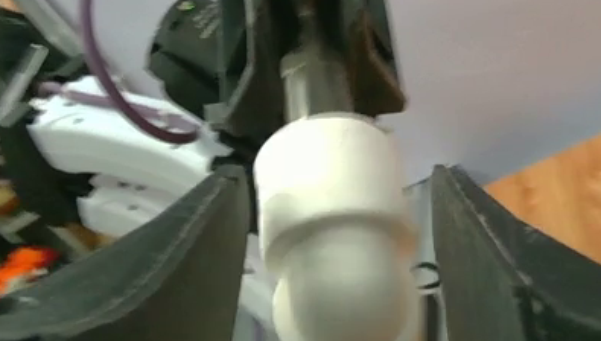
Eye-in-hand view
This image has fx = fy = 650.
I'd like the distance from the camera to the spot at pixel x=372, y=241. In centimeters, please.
14.2
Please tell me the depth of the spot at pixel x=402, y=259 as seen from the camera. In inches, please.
5.7
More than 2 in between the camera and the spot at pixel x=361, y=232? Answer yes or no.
yes
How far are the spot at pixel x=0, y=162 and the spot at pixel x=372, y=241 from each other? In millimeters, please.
484
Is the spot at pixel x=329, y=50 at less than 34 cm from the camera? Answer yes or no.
yes
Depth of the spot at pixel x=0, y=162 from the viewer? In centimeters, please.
55.1
